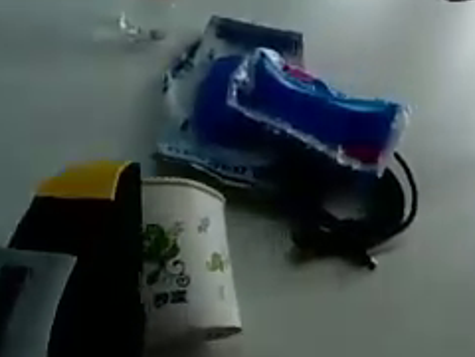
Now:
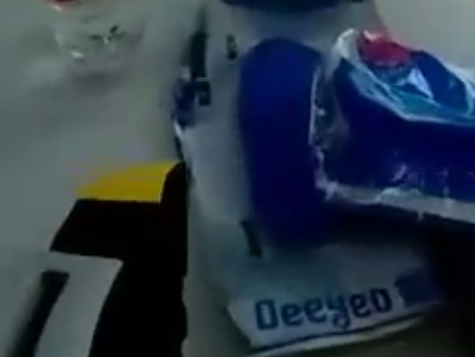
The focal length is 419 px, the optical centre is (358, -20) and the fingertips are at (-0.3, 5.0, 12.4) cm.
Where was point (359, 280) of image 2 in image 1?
[233, 160]
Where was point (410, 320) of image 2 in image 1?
[252, 186]
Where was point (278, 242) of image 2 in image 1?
[198, 132]
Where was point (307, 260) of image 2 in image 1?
[209, 144]
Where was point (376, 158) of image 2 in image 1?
[264, 103]
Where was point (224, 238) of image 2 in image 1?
[174, 121]
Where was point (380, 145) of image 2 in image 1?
[269, 98]
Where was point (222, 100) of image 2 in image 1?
[197, 73]
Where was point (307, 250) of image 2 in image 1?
[212, 142]
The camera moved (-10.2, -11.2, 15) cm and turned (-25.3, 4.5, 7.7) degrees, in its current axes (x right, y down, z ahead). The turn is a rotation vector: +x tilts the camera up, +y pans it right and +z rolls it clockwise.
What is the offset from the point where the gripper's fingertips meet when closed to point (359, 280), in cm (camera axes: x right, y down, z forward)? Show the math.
Match in image 1: (233, 160)
Lens distortion: too large to triangulate
Estimated depth ≈ 14.4 cm
Right of the camera ≈ 0.0 cm
Down from the camera ≈ 12.7 cm
Offset = (right, down, depth) − fingertips = (0.0, 12.7, 14.4) − (-0.3, 5.0, 12.4) = (0.3, 7.7, 2.0) cm
Is that point where the fingertips would close? no
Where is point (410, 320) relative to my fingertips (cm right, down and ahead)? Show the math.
Match in image 1: (252, 186)
Lens distortion: too large to triangulate
Estimated depth ≈ 13.1 cm
Right of the camera ≈ 2.2 cm
Down from the camera ≈ 14.2 cm
Offset = (right, down, depth) − fingertips = (2.2, 14.2, 13.1) − (-0.3, 5.0, 12.4) = (2.5, 9.2, 0.7) cm
Is that point where the fingertips would close? no
